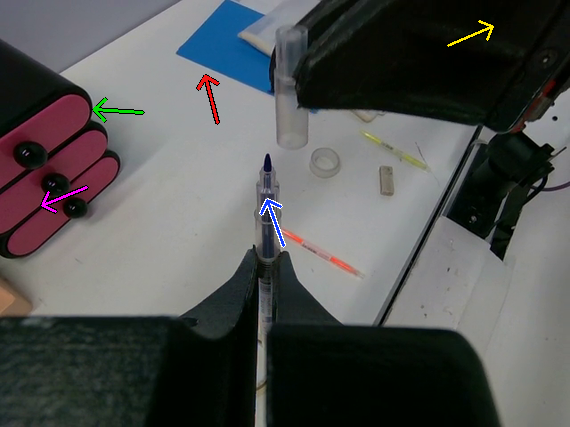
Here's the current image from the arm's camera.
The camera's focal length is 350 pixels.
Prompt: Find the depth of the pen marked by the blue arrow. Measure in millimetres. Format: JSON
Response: {"answer_mm": 114}

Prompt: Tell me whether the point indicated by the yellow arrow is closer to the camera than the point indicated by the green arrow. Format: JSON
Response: {"answer": true}

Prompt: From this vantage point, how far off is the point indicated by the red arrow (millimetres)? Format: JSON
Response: {"answer_mm": 676}

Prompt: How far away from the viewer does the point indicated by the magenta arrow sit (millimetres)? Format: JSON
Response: {"answer_mm": 441}

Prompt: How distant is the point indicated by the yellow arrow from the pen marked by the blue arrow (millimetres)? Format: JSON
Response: {"answer_mm": 89}

